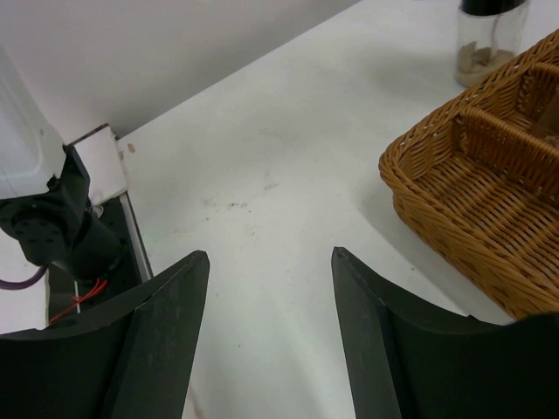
How far is the surface at x=262, y=196 from me, looking through this camera, in mm?

about 398 mm

At what distance from the camera does the surface at x=399, y=71 appear, in mm?

about 464 mm

How much greater is the camera distance to the surface at x=171, y=99 than to the surface at x=188, y=273, in mm?

about 516 mm

Using depth, how far is the surface at x=262, y=196 from the surface at x=127, y=142, in mm?

about 297 mm

Which sits further from the lens, the surface at x=127, y=142 or the surface at x=313, y=165?

the surface at x=127, y=142

How far does the camera sit from the surface at x=269, y=84, in mm?

about 538 mm

